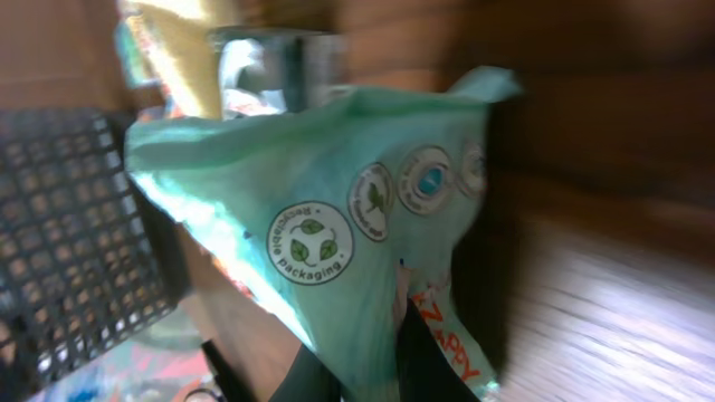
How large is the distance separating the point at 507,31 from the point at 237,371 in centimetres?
59.3

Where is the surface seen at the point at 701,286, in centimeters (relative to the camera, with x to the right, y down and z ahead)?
(6.9, 1.7, 7.1)

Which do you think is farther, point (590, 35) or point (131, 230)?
point (131, 230)

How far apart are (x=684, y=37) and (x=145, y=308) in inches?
26.89

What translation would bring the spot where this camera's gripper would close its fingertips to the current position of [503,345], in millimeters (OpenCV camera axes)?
(48, 13, 22)

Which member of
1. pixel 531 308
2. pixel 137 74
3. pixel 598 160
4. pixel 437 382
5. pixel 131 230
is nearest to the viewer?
pixel 437 382

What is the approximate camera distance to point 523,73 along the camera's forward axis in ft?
0.280

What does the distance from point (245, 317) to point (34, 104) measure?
73.0cm

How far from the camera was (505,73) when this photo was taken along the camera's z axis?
0.089 metres

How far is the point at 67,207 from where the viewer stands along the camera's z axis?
466 millimetres

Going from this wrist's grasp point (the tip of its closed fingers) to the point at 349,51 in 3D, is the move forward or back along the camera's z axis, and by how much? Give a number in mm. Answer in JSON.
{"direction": "forward", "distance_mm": 35}

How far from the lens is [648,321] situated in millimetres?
81

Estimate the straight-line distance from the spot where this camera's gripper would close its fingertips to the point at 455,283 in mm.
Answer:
47

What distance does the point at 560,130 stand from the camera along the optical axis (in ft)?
0.272

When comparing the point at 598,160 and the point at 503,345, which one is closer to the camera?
the point at 598,160

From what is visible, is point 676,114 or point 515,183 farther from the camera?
point 515,183

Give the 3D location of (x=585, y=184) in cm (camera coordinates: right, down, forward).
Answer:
(5.3, -0.3, 8.2)

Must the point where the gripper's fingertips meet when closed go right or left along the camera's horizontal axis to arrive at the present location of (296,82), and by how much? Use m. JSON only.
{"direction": "left", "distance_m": 0.021}

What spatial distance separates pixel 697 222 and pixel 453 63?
0.065 m

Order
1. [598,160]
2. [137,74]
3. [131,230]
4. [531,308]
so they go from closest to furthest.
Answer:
[598,160] → [531,308] → [137,74] → [131,230]

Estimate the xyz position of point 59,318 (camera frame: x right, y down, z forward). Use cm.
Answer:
(-40.8, 16.6, 49.7)

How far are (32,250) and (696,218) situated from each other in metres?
0.611

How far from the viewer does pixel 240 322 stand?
415 millimetres

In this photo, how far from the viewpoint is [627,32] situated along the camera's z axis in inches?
2.68

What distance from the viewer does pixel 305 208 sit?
0.068 metres

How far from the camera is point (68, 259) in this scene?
18.98 inches

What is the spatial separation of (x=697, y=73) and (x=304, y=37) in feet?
0.348
